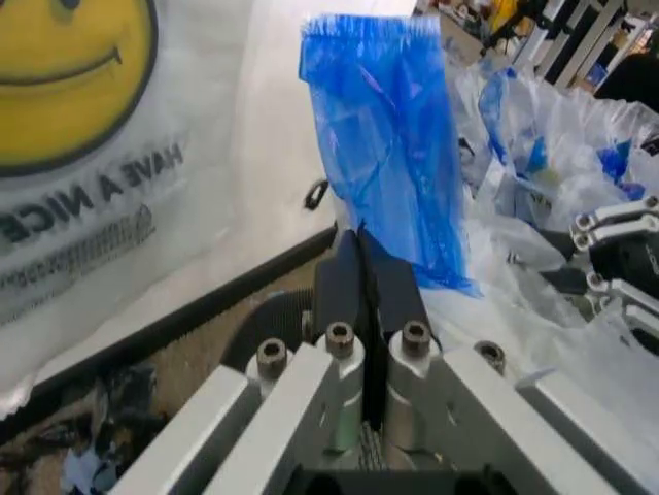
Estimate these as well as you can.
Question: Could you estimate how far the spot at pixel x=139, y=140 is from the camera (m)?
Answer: 0.267 metres

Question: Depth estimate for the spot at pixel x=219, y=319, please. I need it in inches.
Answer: 22.8 inches

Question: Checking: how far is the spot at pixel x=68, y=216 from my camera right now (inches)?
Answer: 9.0 inches

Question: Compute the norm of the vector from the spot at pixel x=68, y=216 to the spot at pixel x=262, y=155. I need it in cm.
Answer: 25.7 centimetres

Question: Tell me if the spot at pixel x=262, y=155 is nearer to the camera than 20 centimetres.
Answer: No

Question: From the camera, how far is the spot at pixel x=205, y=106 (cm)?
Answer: 31.6 centimetres

